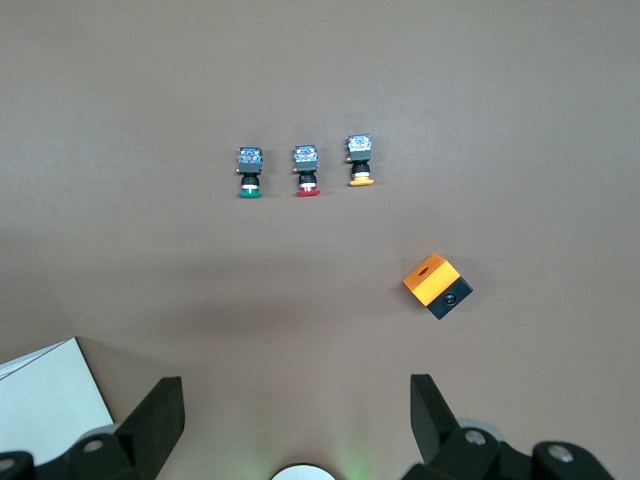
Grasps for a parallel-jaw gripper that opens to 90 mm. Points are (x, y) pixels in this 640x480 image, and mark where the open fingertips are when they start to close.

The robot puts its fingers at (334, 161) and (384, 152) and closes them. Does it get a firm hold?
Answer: Yes

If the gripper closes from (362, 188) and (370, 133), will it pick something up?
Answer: Yes

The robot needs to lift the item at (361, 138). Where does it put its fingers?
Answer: [[342, 162], [375, 159]]

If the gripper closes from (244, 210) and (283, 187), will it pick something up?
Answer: No

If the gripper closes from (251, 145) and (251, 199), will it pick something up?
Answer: Yes

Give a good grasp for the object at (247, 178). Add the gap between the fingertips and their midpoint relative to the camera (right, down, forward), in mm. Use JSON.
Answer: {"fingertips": [[234, 172], [269, 173]], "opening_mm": 57, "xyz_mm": [-116, -113, 639]}

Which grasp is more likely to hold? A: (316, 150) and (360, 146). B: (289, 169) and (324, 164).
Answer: B

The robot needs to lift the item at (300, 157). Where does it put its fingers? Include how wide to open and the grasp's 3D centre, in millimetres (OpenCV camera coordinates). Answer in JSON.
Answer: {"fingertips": [[289, 173], [324, 171]], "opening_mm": 56, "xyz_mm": [-25, -114, 637]}

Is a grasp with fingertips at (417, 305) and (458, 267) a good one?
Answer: Yes

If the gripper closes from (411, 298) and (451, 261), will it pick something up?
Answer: Yes

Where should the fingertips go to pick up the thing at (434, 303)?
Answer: [[416, 304], [458, 267]]

